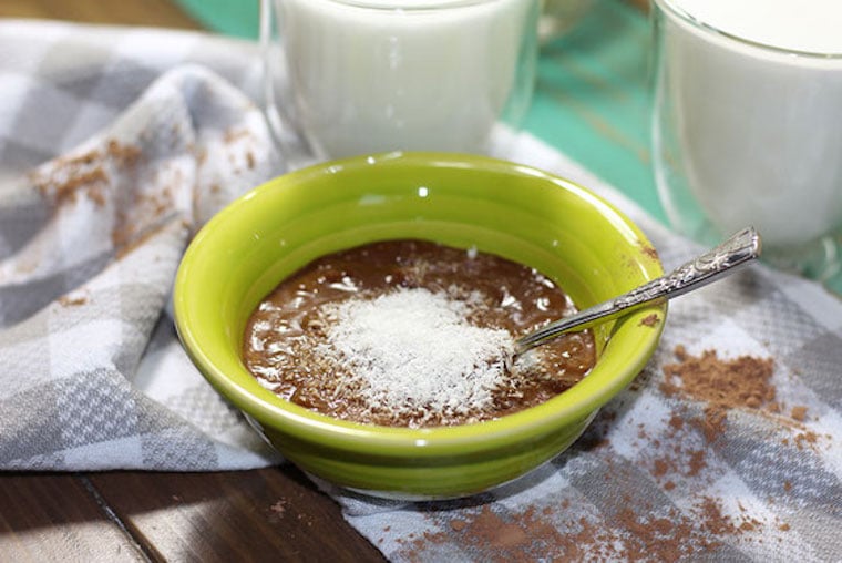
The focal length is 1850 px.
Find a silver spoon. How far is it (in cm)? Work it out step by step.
Position in the image: (656, 287)
Endpoints: (514, 351), (760, 243)
Size in pixels = √((760 - 514)² + (351 - 243)²) = 269 px
Actual size ≈ 7.6 cm
Depth = focal length × actual size / size in pixels = 1850 × 7.6 / 269 = 52.3 cm
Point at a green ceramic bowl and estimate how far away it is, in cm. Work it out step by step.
Position in the image: (437, 216)
Endpoints: (177, 303), (663, 306)
Size in pixels = √((663 - 177)² + (306 - 303)²) = 486 px
Actual size ≈ 14.7 cm
Depth = focal length × actual size / size in pixels = 1850 × 14.7 / 486 = 56.0 cm
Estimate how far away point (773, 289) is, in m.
0.62
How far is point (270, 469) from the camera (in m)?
0.55
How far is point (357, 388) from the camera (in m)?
0.52
